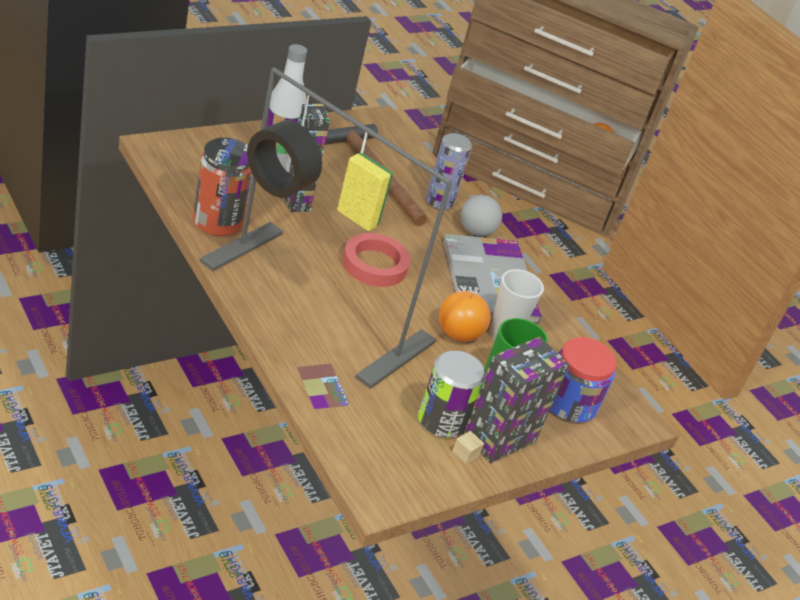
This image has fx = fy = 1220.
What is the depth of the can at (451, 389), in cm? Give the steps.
Real size ~ 12.5 cm
Opposite edges: (435, 435), (465, 353)
Size in pixels = sqrt((465 - 435)**2 + (435 - 353)**2) = 87 px
Distance = focal length * real size / size in pixels = 1220 * 12.5 / 87 = 175.3 cm
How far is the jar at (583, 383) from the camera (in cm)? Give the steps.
Real size ~ 12.5 cm
Opposite edges: (578, 421), (590, 338)
Size in pixels = sqrt((590 - 578)**2 + (421 - 338)**2) = 84 px
Distance = focal length * real size / size in pixels = 1220 * 12.5 / 84 = 181.5 cm
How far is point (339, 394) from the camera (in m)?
1.760
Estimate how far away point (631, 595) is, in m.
2.568
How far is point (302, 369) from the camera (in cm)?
178.3
